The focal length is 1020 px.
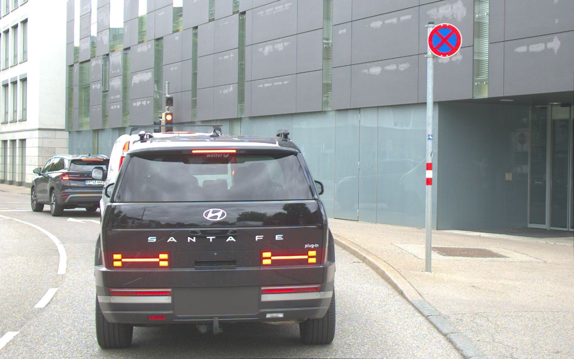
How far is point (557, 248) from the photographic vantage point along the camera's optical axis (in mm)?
17856

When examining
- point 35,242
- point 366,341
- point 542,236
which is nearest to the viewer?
point 366,341

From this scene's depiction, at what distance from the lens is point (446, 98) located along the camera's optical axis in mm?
21929

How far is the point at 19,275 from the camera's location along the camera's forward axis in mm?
13669

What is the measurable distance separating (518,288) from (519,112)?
12.0 meters

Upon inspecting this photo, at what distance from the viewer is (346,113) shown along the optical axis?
2615 cm

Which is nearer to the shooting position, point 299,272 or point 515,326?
point 299,272

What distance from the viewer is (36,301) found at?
1108 centimetres

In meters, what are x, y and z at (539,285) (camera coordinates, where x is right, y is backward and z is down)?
(2.96, -11.94, 1.27)

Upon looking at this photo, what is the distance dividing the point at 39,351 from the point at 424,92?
1542 cm

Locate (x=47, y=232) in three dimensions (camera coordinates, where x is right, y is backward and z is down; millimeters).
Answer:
(-4890, -21044, 1158)

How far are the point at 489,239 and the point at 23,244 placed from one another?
28.4 ft

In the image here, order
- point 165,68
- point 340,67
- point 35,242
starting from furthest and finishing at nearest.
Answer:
point 165,68 > point 340,67 > point 35,242

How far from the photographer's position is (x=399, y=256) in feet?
48.2

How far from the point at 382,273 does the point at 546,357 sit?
562 cm

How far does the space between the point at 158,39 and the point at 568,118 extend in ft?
66.1

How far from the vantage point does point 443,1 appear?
22.0 meters

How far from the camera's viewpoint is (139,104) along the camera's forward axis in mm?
41383

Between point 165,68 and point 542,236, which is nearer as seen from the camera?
point 542,236

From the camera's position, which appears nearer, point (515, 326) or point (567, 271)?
point (515, 326)

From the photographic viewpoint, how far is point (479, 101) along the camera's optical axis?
72.0ft

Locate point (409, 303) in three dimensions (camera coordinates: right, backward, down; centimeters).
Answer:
(129, -1067, 132)

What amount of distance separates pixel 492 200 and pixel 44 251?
1034 centimetres
